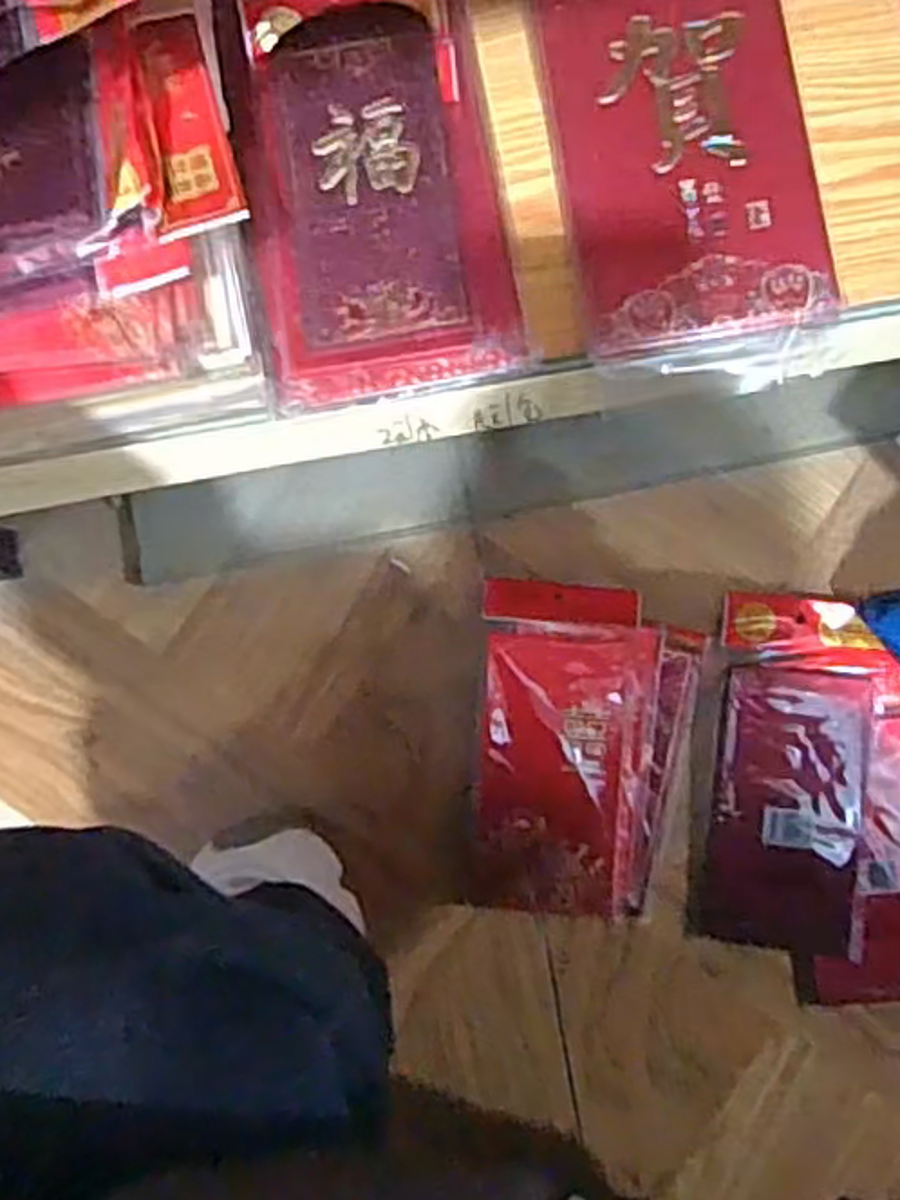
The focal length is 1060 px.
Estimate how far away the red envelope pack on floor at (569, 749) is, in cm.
65.8
